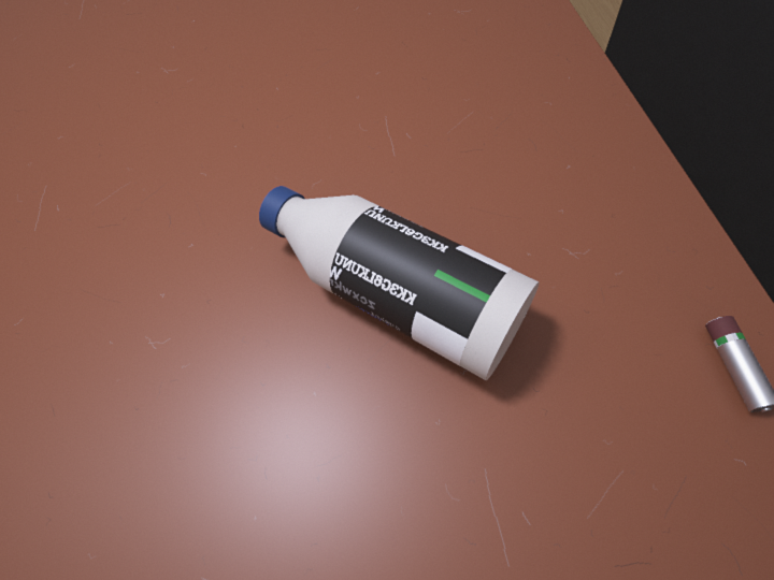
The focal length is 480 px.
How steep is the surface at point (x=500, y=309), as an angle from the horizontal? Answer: about 12°
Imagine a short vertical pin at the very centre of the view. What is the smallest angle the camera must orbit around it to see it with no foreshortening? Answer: about 61°
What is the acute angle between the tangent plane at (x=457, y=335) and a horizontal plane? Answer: about 55°
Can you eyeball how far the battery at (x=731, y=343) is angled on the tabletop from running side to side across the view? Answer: about 82°
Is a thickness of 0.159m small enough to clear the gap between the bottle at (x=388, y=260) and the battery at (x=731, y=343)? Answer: nope
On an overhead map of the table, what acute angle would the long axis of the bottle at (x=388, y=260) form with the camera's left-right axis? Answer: about 34°
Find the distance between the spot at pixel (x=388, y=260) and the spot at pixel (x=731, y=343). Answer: about 0.189m
